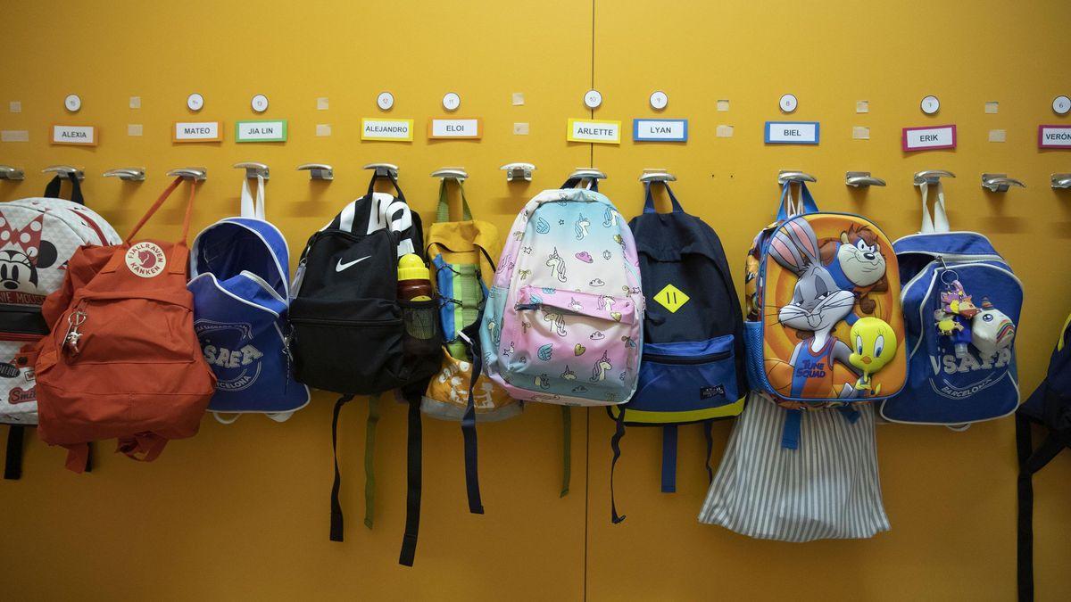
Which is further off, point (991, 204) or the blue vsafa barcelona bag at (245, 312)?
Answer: point (991, 204)
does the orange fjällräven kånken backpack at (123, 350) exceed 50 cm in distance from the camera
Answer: yes
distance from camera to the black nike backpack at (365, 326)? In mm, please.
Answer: 1175 mm
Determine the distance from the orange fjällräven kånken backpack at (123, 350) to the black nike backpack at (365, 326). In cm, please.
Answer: 42.2 cm
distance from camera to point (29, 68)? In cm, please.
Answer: 145.9 cm
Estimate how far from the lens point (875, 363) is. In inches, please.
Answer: 47.0 in
